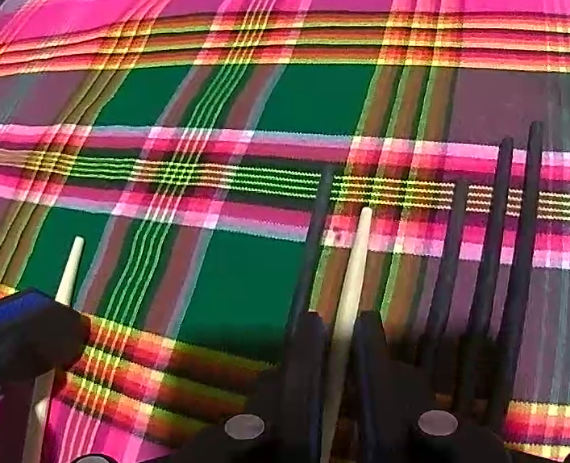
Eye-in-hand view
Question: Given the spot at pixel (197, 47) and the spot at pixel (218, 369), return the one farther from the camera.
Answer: spot at pixel (197, 47)

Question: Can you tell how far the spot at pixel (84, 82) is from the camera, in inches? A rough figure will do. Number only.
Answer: 9

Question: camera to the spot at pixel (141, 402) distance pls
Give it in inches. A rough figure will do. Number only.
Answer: 5

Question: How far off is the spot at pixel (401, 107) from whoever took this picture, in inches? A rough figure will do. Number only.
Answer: 6

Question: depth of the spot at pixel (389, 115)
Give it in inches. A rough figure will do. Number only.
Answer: 6

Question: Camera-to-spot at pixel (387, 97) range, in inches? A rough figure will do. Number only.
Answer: 6

